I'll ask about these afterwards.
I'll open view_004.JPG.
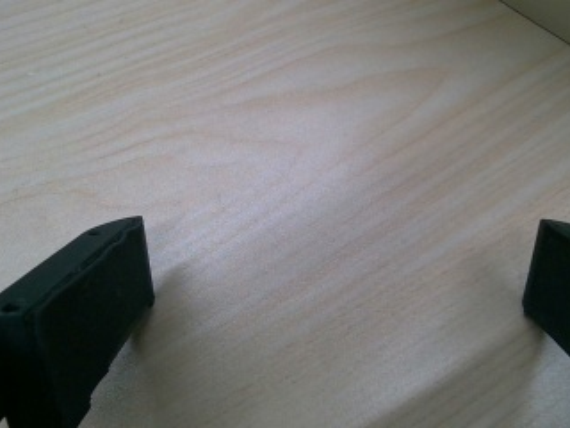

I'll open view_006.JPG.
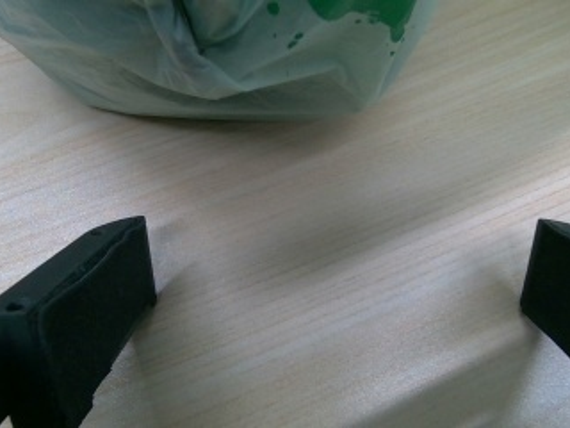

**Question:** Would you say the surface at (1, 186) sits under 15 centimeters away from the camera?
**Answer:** yes

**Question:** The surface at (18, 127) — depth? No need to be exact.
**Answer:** 13 centimeters

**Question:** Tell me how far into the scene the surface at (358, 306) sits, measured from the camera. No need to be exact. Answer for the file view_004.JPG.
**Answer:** 10 centimeters

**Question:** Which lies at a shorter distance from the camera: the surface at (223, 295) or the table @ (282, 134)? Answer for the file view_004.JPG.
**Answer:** the surface at (223, 295)

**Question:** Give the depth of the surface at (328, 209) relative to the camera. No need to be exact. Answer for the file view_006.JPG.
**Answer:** 11 centimeters

